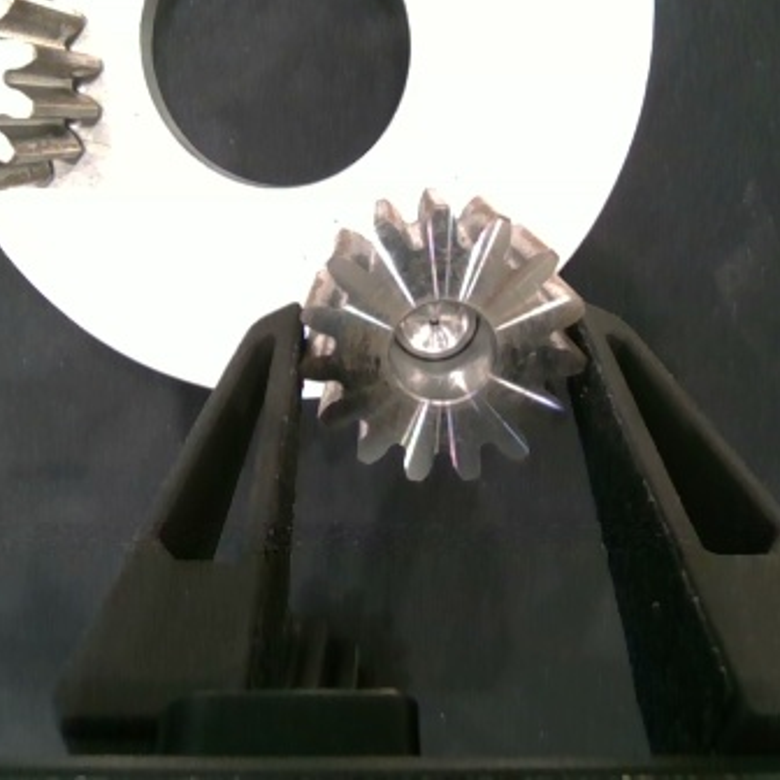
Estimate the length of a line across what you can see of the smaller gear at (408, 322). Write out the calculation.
Actual span ≈ 3.9 cm
Edge pixels: (318, 274), (560, 403)
Apparent span = sqrt((560 - 318)^2 + (403 - 274)^2) = 274 px
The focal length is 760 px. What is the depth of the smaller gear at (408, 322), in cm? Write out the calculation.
Distance from the camera = focal length * actual span / apparent span = 760 * 3.9 / 274 = 10.8 cm
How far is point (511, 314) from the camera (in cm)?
10.4
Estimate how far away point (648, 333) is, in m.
0.158
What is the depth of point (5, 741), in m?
0.205
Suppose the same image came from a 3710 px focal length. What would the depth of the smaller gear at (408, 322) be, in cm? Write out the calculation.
Distance from the camera = focal length * actual span / apparent span = 3710 * 3.9 / 274 = 52.8 cm
